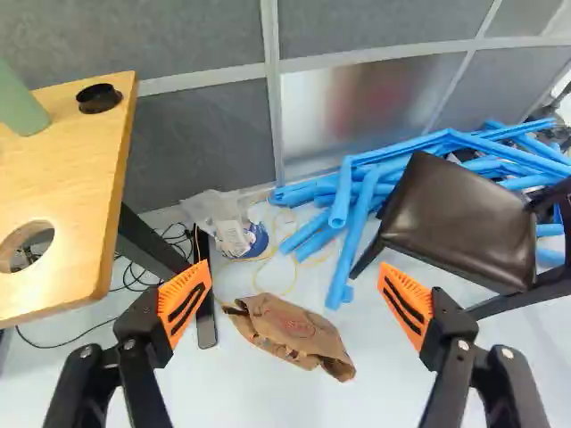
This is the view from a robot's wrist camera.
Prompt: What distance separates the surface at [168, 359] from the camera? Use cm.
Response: Roughly 12.1 cm from the viewpoint.

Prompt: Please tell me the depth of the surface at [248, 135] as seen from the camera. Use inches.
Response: That's 33.1 in.

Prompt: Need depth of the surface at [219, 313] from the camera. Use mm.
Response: 874 mm or so.

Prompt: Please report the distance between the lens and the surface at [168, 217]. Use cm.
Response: The surface at [168, 217] sits about 104.9 cm away.

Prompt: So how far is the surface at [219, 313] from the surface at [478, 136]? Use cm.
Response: ~161.4 cm

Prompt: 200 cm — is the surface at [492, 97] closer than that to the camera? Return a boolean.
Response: True

